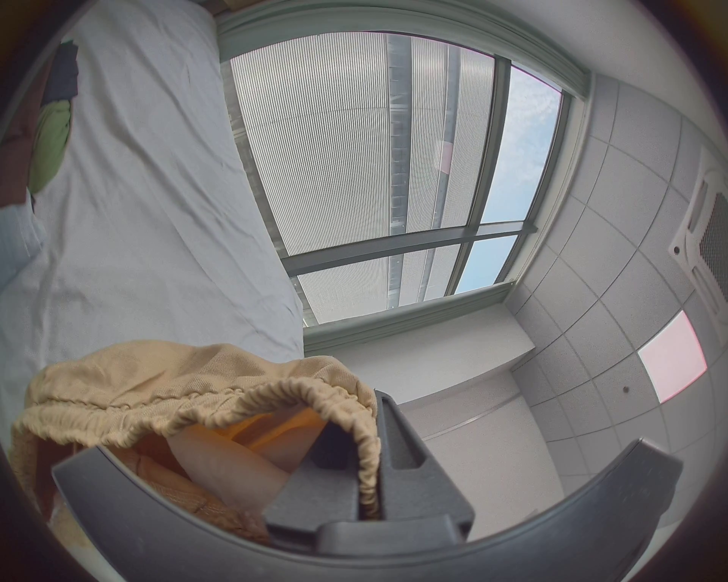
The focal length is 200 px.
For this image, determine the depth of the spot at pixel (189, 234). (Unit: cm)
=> I'd say 39.7 centimeters.
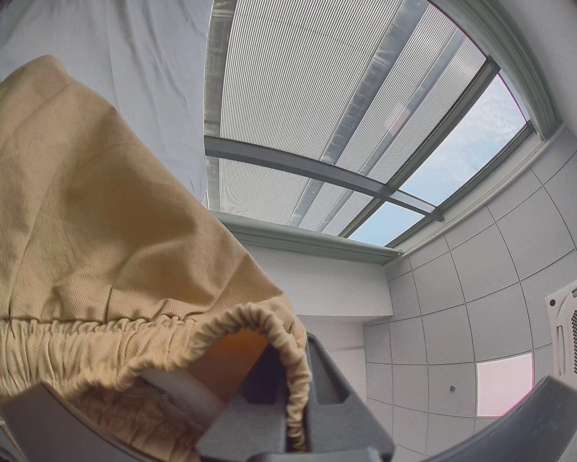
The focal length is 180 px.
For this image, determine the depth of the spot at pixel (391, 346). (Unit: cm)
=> I'd say 206.2 centimeters.
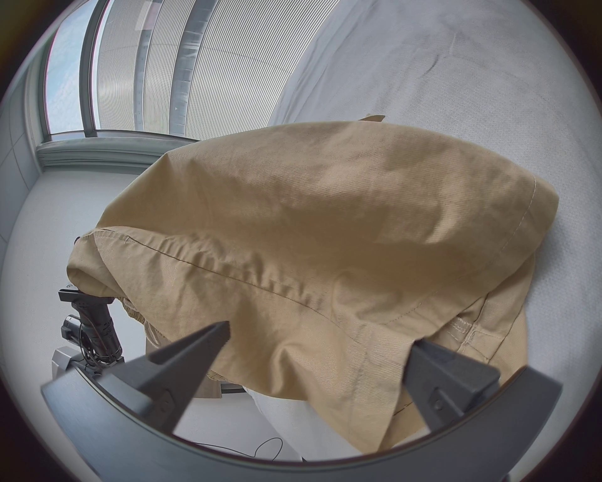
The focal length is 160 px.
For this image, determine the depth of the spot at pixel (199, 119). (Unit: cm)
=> I'd say 90.2 centimeters.
